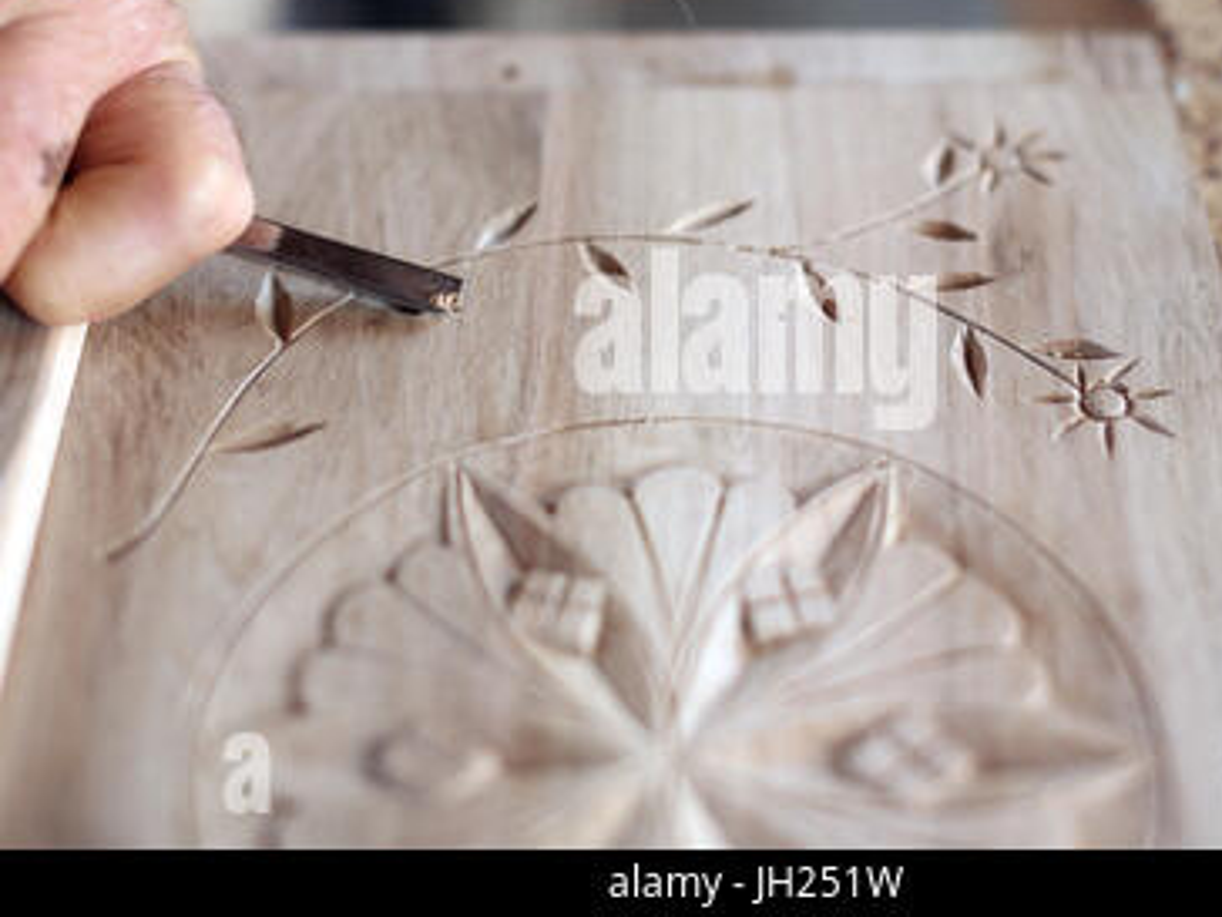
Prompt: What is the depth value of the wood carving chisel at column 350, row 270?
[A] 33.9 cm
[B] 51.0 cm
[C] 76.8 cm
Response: [A] 33.9 cm

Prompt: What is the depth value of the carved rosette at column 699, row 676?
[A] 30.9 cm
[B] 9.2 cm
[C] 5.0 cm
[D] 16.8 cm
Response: [A] 30.9 cm

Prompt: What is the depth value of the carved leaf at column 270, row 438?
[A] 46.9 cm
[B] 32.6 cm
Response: [B] 32.6 cm

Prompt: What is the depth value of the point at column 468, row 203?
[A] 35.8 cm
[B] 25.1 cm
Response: [A] 35.8 cm

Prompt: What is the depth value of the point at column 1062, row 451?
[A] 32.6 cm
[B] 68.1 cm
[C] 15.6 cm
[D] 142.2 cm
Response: [A] 32.6 cm

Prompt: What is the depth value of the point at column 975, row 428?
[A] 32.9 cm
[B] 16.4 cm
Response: [A] 32.9 cm

